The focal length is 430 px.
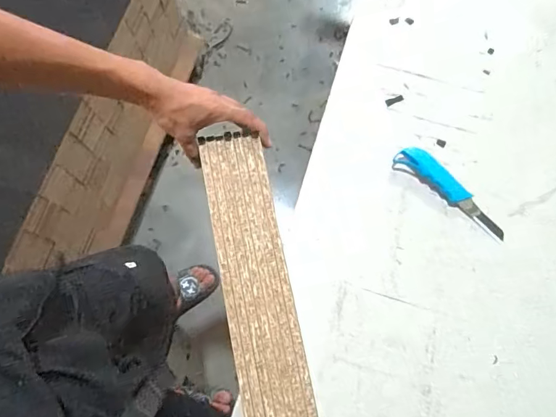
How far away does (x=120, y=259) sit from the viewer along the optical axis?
72.5 centimetres

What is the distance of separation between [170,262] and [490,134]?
103.2 cm

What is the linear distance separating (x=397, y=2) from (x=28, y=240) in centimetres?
93.0

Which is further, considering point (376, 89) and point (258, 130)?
point (376, 89)

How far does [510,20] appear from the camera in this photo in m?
0.739

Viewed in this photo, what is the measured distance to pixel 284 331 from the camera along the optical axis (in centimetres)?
53.0

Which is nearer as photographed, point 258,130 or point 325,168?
point 258,130

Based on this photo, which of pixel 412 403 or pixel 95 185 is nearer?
pixel 412 403

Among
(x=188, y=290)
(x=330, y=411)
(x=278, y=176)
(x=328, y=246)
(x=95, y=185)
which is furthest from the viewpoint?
(x=278, y=176)

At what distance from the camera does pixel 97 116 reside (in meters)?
1.092

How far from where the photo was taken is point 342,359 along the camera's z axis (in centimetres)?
59.8

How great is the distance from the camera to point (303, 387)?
513mm

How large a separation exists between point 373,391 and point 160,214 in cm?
106.5

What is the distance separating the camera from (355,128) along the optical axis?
68.8cm

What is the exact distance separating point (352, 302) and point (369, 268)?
56 millimetres

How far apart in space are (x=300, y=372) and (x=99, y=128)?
34.73 inches

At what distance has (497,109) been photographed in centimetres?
69.7

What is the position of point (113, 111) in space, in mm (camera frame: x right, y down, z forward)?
(-442, -260, 1149)

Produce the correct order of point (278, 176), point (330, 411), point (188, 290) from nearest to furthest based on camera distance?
point (330, 411)
point (188, 290)
point (278, 176)

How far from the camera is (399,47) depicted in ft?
2.405

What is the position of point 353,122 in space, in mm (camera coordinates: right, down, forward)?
(122, -138, 689)

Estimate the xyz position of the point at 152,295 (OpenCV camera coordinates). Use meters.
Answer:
(-0.221, 0.154, 0.758)

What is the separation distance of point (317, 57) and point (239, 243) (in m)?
1.231
